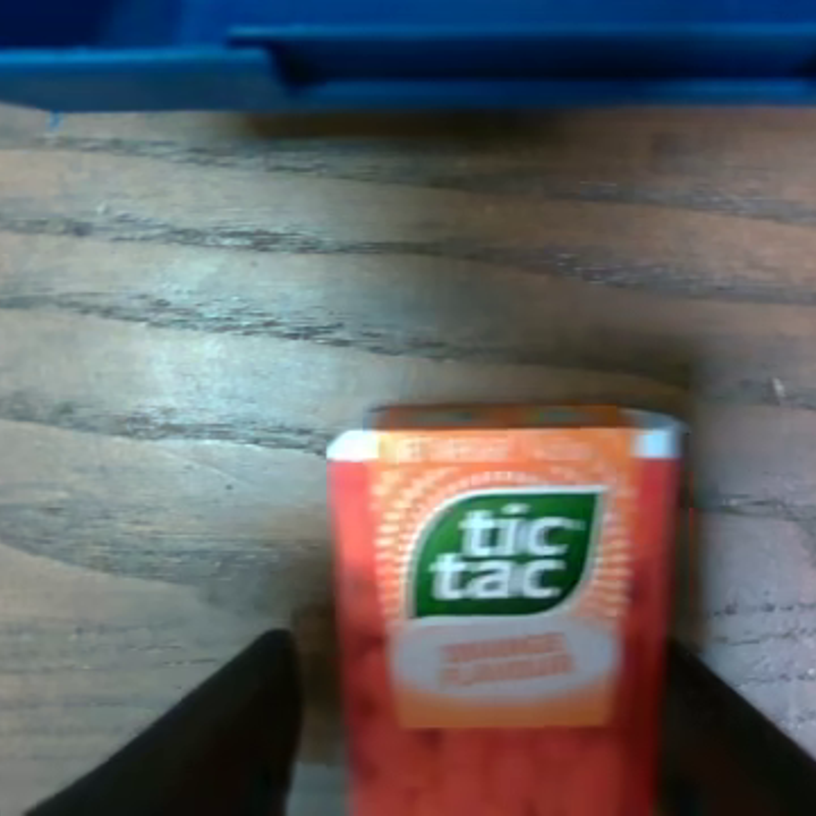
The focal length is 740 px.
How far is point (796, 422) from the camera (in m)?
0.095
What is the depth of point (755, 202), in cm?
9.1
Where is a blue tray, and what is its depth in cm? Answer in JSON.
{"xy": [60, 55], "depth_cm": 5.2}
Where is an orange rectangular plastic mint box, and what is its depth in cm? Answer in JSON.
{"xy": [504, 502], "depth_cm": 7.8}
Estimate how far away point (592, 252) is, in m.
0.092
